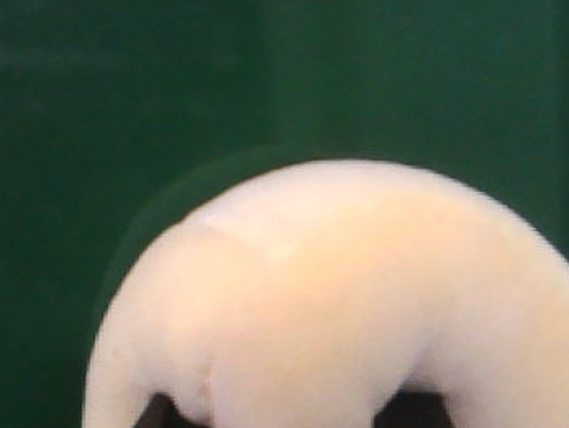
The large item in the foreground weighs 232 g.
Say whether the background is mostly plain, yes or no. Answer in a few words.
Yes, mostly plain

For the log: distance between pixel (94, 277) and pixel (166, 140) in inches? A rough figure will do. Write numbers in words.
One inch.

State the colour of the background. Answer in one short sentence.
The background is dark green.

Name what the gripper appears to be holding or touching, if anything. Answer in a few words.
A pale, rounded, bun-like object

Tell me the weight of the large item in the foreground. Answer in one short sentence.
It weighs 232 g.

